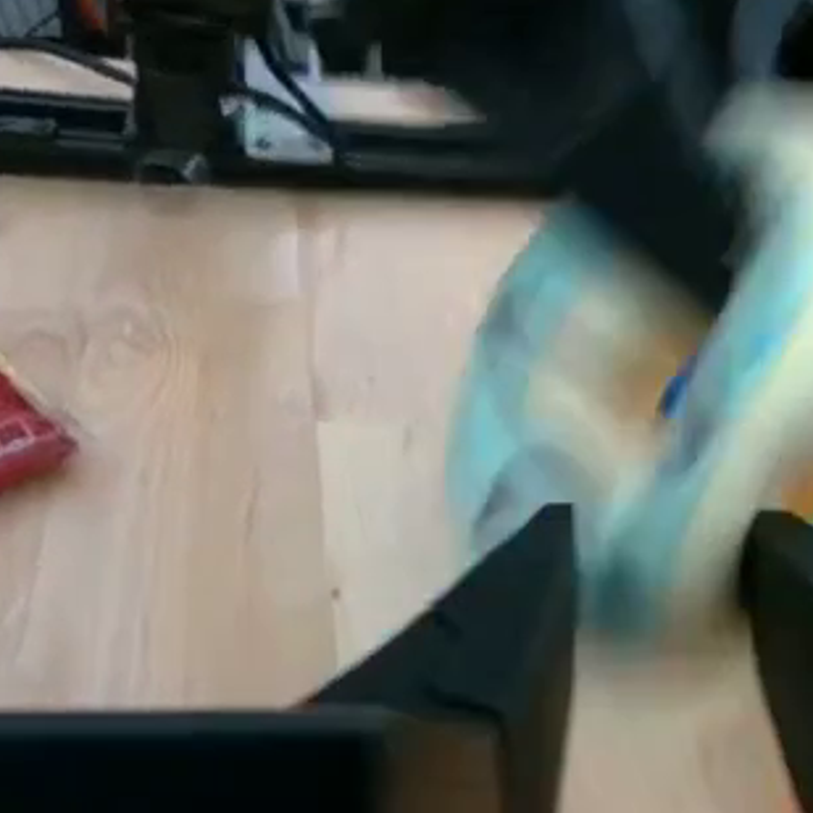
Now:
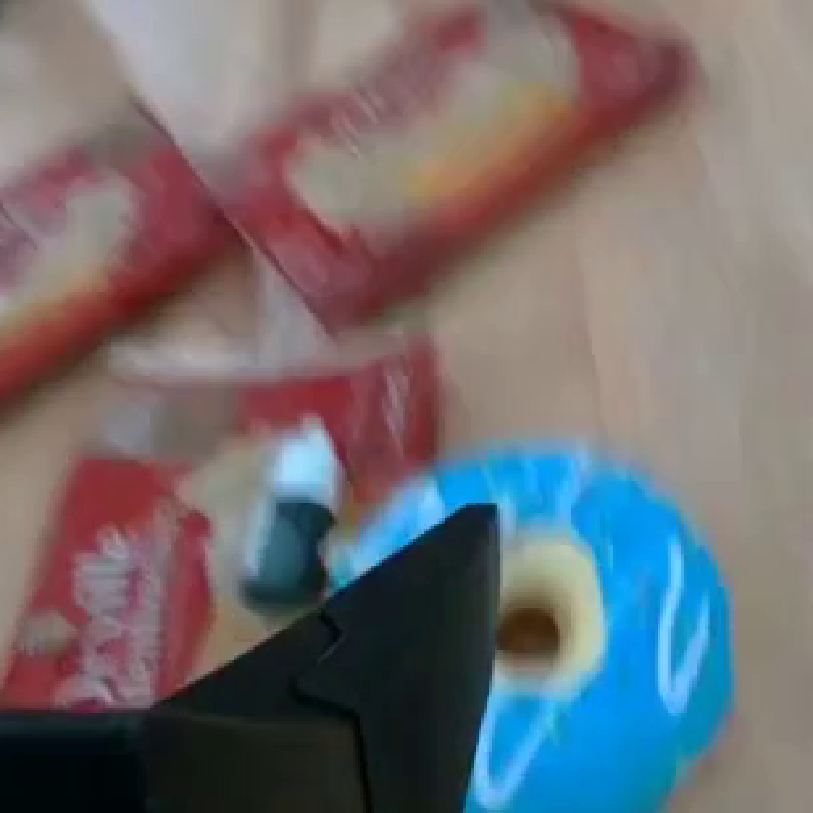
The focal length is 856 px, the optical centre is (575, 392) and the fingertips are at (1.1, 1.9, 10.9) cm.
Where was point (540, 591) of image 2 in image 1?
out of view
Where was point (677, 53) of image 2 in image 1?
[64, 443]
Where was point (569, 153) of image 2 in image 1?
out of view
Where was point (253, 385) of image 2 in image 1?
out of view
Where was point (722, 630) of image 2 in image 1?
out of view
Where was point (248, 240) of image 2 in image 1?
out of view
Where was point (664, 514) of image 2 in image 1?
out of view
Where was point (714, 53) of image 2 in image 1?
[105, 450]
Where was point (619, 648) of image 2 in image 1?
out of view
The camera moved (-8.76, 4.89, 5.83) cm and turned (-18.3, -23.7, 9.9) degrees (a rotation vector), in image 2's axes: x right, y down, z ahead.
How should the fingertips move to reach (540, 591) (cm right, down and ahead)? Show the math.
Same point in image 1: out of view, so can't triangulate
Depth by eye: about 16.6 cm
Right of the camera = (x - centre x) * depth / focal length = (540 - 575) * 16.6 / 856 = -0.7 cm
Down from the camera = (y - centre y) * depth / focal length = (591 - 392) * 16.6 / 856 = 3.9 cm
From the fingertips = (right, down, depth) - fingertips = (-0.7, 3.9, 16.6) - (1.1, 1.9, 10.9) = (-1.8, 2.0, 5.7) cm
Between the fingers? no
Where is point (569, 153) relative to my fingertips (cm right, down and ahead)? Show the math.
Same point in image 1: out of view, so can't triangulate
Depth by eye: about 28.1 cm
Right of the camera = (x - centre x) * depth / focal length = (569 - 575) * 28.1 / 856 = -0.2 cm
Down from the camera = (y - centre y) * depth / focal length = (153 - 392) * 28.1 / 856 = -7.8 cm
From the fingertips = (right, down, depth) - fingertips = (-0.2, -7.8, 28.1) - (1.1, 1.9, 10.9) = (-1.3, -9.7, 17.2) cm
Between the fingers? no
